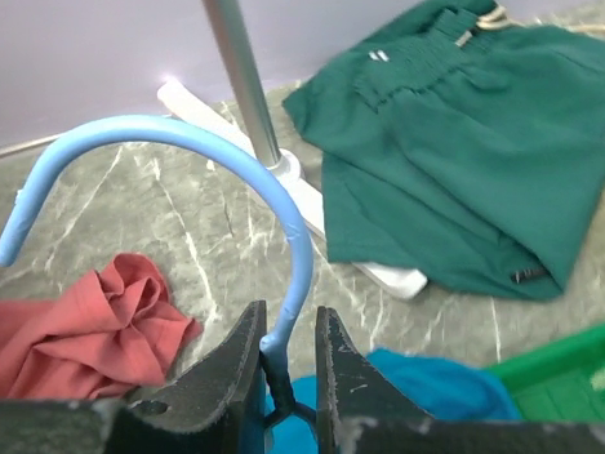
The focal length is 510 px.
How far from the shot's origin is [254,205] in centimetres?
51.9

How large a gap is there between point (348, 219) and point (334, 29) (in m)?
0.25

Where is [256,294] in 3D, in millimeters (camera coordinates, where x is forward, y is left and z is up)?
(465, 43, -63)

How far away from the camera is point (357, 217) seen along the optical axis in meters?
0.47

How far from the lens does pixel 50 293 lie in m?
0.49

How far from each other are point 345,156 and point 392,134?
0.05 m

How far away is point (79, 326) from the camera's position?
385 millimetres

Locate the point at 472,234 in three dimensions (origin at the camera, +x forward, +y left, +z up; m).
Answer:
(0.467, -0.159, -0.007)

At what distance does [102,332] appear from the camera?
392mm

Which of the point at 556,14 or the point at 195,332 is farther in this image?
the point at 556,14

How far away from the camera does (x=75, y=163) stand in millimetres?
575

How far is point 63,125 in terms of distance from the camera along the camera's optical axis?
610mm

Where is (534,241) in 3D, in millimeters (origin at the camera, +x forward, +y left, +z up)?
(424, -199, -13)

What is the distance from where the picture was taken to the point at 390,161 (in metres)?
0.51

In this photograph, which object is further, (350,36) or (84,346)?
(350,36)

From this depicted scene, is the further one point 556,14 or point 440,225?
point 556,14

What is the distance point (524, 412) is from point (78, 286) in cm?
37.8

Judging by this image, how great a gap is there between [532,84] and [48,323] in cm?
50.8

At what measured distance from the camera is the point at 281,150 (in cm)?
51.4

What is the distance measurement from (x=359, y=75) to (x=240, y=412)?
534mm

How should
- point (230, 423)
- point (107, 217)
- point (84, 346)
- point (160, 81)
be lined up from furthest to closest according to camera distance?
point (160, 81) → point (107, 217) → point (84, 346) → point (230, 423)

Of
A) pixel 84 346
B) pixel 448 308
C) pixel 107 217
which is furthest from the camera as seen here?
pixel 107 217

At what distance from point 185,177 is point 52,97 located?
0.18 metres
